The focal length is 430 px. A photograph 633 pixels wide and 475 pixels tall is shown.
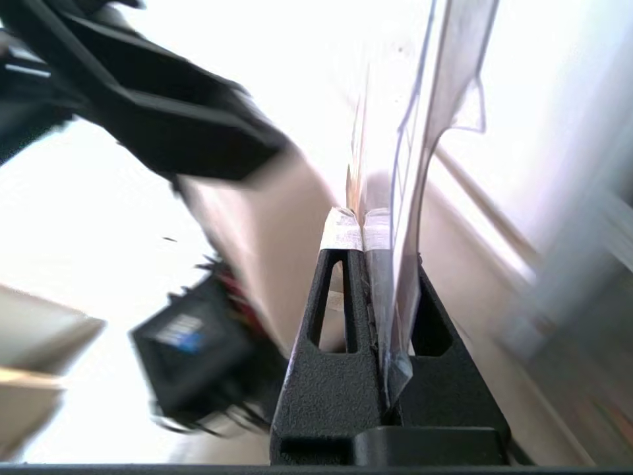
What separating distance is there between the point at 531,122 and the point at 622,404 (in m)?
0.501

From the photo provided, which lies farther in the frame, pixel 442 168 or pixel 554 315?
pixel 442 168

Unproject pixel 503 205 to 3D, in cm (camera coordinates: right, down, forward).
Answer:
(48.6, -8.3, 110.9)

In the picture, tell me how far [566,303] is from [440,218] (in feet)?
2.797

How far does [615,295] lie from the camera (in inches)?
18.64

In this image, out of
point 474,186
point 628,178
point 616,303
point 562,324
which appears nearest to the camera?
point 628,178

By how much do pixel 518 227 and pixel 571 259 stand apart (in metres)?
0.624

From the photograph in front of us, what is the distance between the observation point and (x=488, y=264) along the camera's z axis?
1.338 meters

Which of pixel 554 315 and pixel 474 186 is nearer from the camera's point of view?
pixel 554 315

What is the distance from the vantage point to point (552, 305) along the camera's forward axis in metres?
0.638

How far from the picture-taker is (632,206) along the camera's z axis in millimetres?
380

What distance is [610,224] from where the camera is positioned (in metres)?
0.409

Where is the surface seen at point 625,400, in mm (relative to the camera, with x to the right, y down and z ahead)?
(448, 236, 607)

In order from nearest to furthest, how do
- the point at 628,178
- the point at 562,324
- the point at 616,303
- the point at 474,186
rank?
the point at 628,178, the point at 616,303, the point at 562,324, the point at 474,186

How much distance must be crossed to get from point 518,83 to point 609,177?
472 mm

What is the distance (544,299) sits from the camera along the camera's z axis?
2.133ft

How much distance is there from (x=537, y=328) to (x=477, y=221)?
549mm

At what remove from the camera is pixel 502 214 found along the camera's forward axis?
1.148m

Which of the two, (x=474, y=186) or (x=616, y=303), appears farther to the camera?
(x=474, y=186)

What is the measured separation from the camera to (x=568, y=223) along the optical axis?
47.9 centimetres

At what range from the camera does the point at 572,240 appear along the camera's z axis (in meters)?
0.490

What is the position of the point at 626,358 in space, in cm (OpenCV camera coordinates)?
(39.6, 15.4, 53.5)

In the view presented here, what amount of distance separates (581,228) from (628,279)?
0.225 feet
